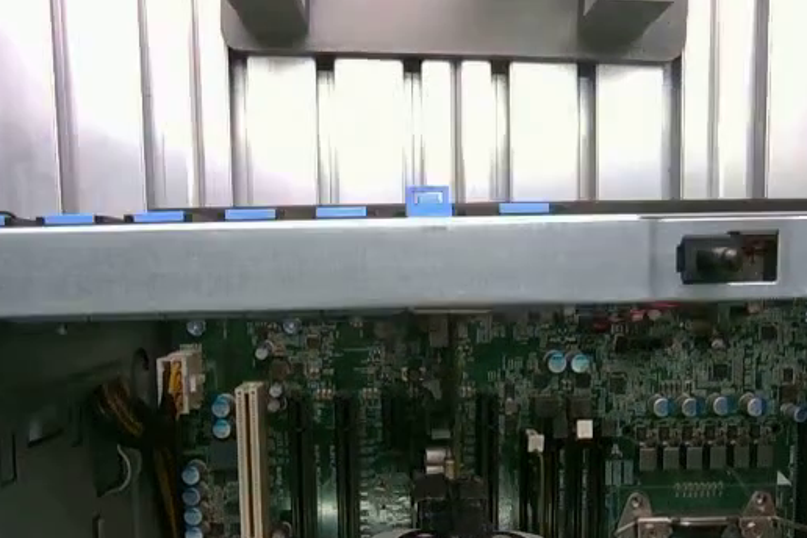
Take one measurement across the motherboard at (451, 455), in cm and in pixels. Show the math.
Physical size ~ 27.6 cm
Edges: (180, 459), (796, 452)
Size in pixels = sqrt((796 - 180)**2 + (459 - 452)**2) = 616 px
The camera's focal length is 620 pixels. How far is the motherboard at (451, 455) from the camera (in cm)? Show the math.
Depth = focal length * physical size / size in pixels = 620 * 27.6 / 616 = 27.8 cm
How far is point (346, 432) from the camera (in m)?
0.272
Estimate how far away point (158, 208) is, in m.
0.283
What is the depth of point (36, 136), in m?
0.282
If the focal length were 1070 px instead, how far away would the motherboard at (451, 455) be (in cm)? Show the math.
Depth = focal length * physical size / size in pixels = 1070 * 27.6 / 616 = 47.9 cm
